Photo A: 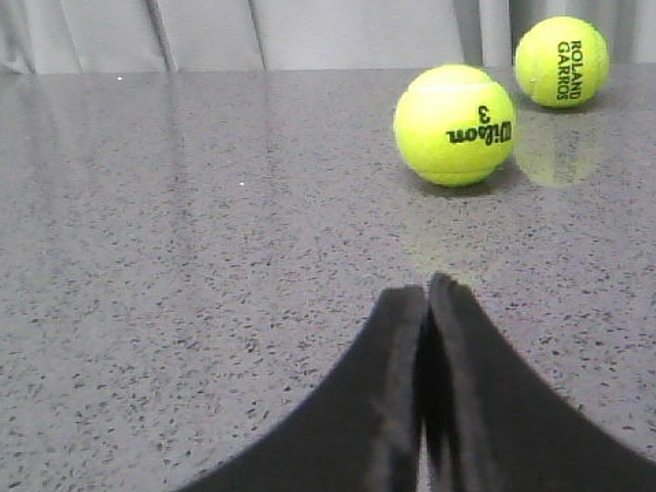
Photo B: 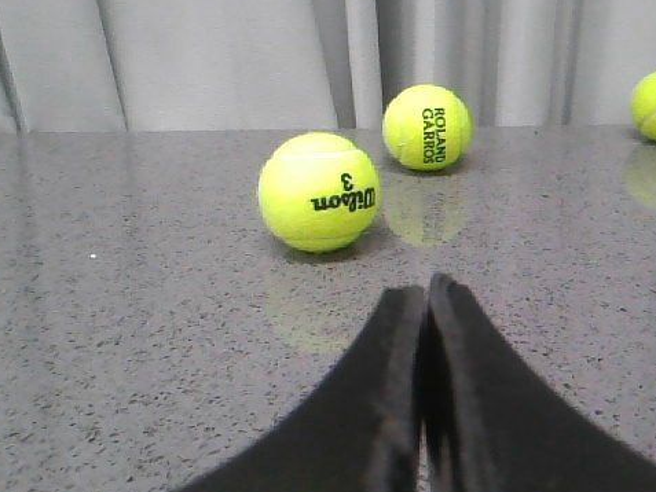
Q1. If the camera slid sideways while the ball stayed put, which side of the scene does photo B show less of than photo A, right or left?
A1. left

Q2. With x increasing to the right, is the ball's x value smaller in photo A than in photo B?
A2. no

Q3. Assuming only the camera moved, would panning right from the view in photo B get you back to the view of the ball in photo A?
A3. no

